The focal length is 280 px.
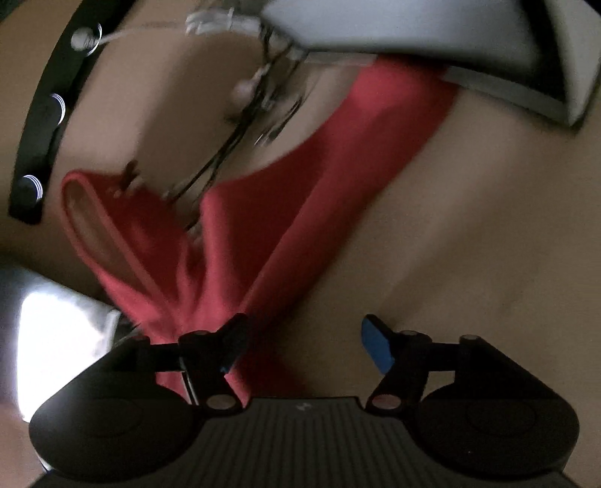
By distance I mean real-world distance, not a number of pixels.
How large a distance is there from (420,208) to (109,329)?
0.52 meters

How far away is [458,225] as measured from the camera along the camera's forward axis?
131mm

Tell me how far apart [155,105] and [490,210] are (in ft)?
1.45

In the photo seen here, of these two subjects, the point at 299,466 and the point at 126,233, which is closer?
the point at 299,466

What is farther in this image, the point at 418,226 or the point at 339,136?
the point at 339,136

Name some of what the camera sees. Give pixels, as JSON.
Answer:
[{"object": "red sleeve", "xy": [301, 210]}]

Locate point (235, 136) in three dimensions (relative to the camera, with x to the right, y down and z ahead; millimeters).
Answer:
(-111, -179, 380)

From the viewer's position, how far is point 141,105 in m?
0.32

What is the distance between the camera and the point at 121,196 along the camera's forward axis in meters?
0.33

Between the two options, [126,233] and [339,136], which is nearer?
[339,136]

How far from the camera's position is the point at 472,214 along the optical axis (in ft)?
0.41

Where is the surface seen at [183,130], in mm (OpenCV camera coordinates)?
(-199, -197, 374)

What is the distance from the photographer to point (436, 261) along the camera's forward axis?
0.13m

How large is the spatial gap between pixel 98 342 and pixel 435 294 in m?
0.56

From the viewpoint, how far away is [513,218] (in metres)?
0.11

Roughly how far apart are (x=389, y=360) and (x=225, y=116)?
419mm

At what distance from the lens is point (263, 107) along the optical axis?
0.35 metres

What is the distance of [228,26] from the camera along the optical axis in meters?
0.27
